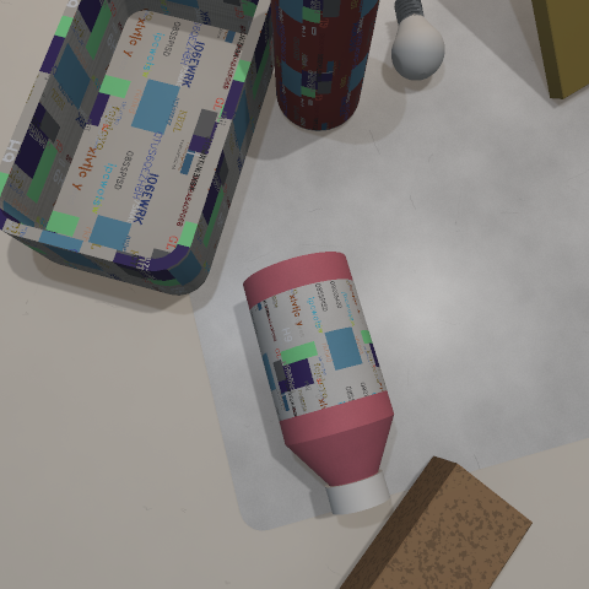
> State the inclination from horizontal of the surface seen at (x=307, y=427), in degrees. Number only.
34
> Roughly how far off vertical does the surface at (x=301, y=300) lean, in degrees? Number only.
85
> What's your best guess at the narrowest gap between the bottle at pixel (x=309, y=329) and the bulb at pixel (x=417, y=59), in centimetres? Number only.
12.9
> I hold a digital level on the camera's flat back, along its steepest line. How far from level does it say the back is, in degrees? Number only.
12
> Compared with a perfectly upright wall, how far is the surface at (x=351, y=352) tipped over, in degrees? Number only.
61
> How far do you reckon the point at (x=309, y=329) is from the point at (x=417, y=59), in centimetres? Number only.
18.3
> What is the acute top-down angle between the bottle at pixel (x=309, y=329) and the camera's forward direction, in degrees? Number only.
15
